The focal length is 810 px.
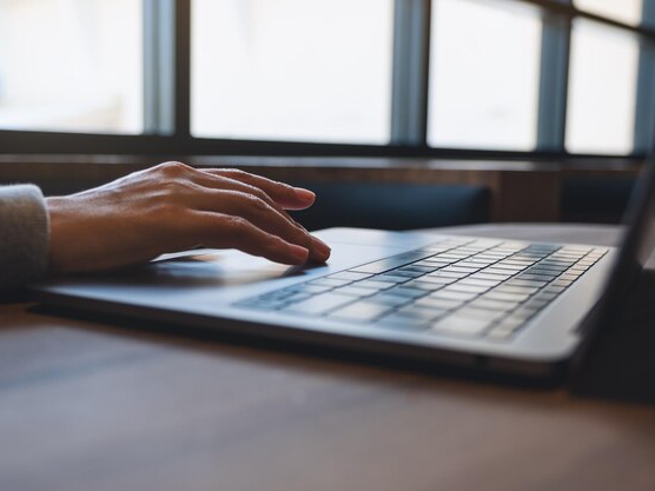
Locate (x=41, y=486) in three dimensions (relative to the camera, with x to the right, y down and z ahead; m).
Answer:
(-0.11, 0.09, 0.31)

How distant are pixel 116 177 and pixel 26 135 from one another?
2.00 feet

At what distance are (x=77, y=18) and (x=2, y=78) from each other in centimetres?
28

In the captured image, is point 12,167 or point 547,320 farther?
point 12,167

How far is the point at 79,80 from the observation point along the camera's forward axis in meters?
2.27

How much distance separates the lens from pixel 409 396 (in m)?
0.42

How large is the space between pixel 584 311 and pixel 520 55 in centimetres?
393

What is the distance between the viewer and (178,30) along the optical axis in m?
2.37

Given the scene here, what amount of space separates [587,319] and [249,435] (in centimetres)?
24

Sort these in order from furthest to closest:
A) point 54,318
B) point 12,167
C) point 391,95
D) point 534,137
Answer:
point 534,137 > point 391,95 > point 12,167 > point 54,318

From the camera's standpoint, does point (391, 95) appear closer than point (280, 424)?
No

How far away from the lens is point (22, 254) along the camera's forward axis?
0.66 m

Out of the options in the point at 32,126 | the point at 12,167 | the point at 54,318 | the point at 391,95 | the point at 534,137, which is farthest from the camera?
the point at 534,137

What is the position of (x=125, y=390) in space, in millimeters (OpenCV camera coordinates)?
(-106, 76, 423)

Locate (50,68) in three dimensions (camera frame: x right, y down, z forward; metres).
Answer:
(-0.76, -0.49, 2.21)

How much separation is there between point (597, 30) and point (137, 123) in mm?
3187

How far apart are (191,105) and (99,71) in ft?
0.95

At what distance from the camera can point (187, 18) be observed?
2.39m

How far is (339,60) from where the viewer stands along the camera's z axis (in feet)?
10.4

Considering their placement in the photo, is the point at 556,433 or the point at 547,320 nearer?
the point at 556,433

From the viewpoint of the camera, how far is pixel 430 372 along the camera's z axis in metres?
0.46

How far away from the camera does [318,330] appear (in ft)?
1.58

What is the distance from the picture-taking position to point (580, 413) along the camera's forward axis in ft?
1.32
